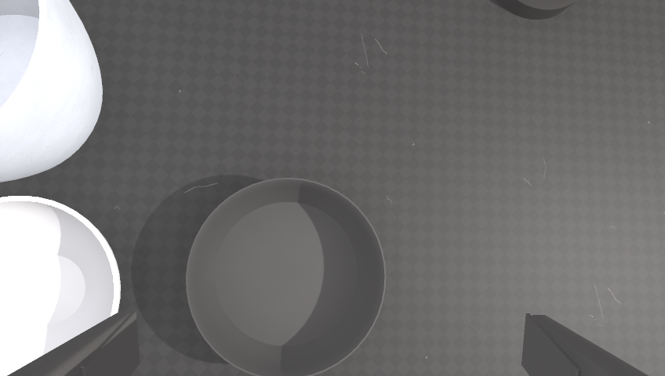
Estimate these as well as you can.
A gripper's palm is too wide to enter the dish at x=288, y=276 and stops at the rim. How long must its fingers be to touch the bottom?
1.6 in
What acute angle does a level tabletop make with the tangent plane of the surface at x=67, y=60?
88 deg
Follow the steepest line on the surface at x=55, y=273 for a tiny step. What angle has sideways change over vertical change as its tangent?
90 deg
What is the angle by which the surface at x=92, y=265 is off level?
42 deg
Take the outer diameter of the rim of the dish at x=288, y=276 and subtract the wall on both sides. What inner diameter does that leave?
5.1 in
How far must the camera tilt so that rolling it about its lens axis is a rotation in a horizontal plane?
10 deg
